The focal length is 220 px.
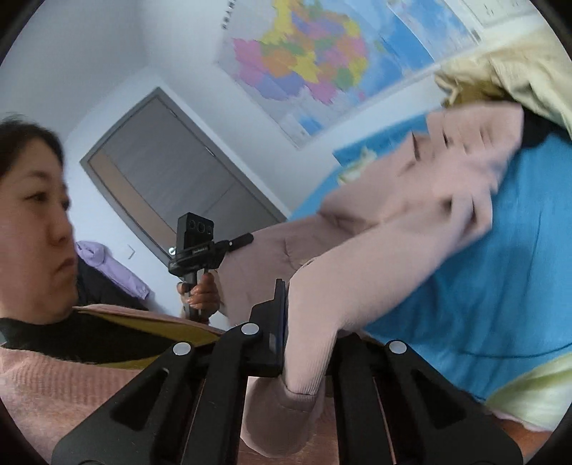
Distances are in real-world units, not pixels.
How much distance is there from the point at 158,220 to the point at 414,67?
1.608 meters

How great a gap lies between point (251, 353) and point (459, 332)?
0.641 ft

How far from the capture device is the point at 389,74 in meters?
0.405

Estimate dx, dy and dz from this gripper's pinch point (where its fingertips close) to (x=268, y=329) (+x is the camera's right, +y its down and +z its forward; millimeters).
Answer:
(-8, 6, -45)

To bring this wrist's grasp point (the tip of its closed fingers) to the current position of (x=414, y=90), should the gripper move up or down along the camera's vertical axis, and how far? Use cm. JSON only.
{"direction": "up", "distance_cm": 37.4}

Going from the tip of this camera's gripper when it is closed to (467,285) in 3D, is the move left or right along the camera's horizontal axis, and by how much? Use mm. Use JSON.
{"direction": "right", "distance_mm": 186}

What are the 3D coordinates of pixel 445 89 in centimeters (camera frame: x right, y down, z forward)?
(35.6, -30.5, 31.4)

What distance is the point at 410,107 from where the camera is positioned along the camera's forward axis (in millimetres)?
441

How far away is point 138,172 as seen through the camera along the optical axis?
1.298 m

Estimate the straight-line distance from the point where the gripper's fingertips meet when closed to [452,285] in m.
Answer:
0.184

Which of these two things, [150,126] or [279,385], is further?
[150,126]

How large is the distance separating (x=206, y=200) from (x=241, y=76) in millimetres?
927

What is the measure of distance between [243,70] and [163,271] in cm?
135.4

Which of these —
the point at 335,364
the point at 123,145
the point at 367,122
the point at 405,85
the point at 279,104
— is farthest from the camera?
the point at 123,145

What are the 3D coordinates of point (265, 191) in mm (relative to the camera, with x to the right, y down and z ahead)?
(-149, -277, 1648)

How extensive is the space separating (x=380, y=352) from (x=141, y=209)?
164.7cm

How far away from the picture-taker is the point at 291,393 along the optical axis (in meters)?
0.061

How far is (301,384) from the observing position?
2.41 inches

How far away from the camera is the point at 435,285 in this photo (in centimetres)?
19.4

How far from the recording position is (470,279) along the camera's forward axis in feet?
0.531

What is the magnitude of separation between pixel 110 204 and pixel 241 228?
102.7 centimetres

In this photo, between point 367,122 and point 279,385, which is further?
point 367,122

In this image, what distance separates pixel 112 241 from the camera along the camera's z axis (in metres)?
1.222

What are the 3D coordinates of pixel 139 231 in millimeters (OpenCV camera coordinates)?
(-1031, 27, 1312)

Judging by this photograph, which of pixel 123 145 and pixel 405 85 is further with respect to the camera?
pixel 123 145

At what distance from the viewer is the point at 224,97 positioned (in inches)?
39.43

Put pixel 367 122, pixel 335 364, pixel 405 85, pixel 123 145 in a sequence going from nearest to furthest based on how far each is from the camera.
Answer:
1. pixel 335 364
2. pixel 405 85
3. pixel 367 122
4. pixel 123 145
